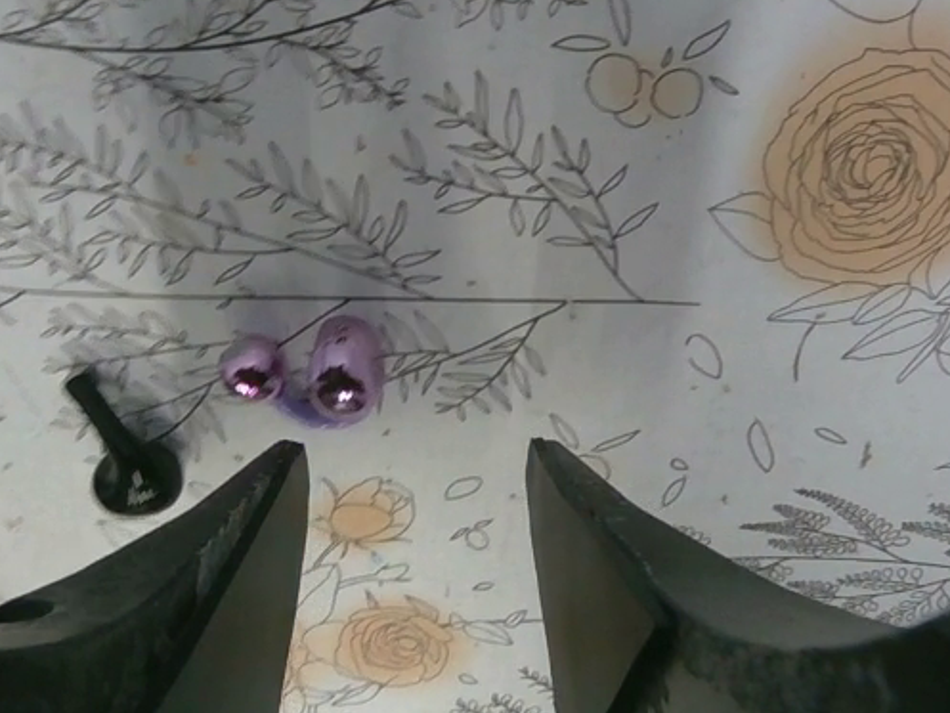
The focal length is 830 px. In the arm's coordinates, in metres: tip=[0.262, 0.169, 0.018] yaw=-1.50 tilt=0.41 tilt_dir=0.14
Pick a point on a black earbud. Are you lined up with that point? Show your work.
Black earbud: at (140, 469)
Going straight down, the gripper lands at: (419, 411)
Error right in the picture ≈ -0.055 m
Error up in the picture ≈ -0.007 m
Picture right, in the arm's axes = (cos(yaw), sin(yaw)) = (cos(-1.50), sin(-1.50)) = (0.071, -0.997)
Picture up, in the arm's axes = (-sin(yaw), cos(yaw)) = (0.997, 0.071)
Move = error right × picture right + error up × picture up = -0.055 × (0.071, -0.997) + (-0.007) × (0.997, 0.071) = (-0.011, 0.054) m
New position = tip + move = (0.262, 0.169) + (-0.011, 0.054) = (0.251, 0.223) m
Length of the move = √((-0.011)² + 0.054²) = 0.055 m
Lined up (within 0.02 m)? 0.055 ≥ 0.02, so no
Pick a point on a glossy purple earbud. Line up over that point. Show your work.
Glossy purple earbud: at (348, 367)
Going straight down, the gripper lands at: (419, 411)
Error right in the picture ≈ -0.012 m
Error up in the picture ≈ 0.017 m
Picture right, in the arm's axes = (cos(yaw), sin(yaw)) = (cos(-1.50), sin(-1.50)) = (0.071, -0.997)
Picture up, in the arm's axes = (-sin(yaw), cos(yaw)) = (0.997, 0.071)
Move = error right × picture right + error up × picture up = -0.012 × (0.071, -0.997) + 0.017 × (0.997, 0.071) = (0.016, 0.013) m
New position = tip + move = (0.262, 0.169) + (0.016, 0.013) = (0.278, 0.182) m
Length of the move = √(0.016² + 0.013²) = 0.021 m
Lined up before moving (within 0.02 m)? 0.021 ≥ 0.02, so no
